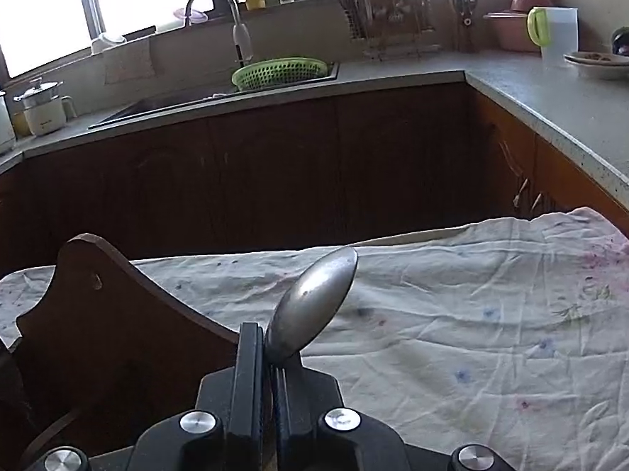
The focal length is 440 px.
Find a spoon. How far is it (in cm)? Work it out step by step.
Position in the image: (315, 303)
Opposite edges: (290, 288), (331, 320)
Size in the image = sqrt((331 - 290)**2 + (320 - 288)**2) = 52 px
Physical size ~ 1.3 cm
Depth = focal length * physical size / size in the image = 440 * 1.3 / 52 = 11.0 cm
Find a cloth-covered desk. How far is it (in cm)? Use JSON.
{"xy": [499, 360], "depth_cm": 24.1}
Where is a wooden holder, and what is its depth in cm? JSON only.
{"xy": [125, 339], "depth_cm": 14.7}
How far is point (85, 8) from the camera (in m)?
1.746
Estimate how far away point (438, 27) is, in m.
1.369
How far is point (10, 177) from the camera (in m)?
1.251
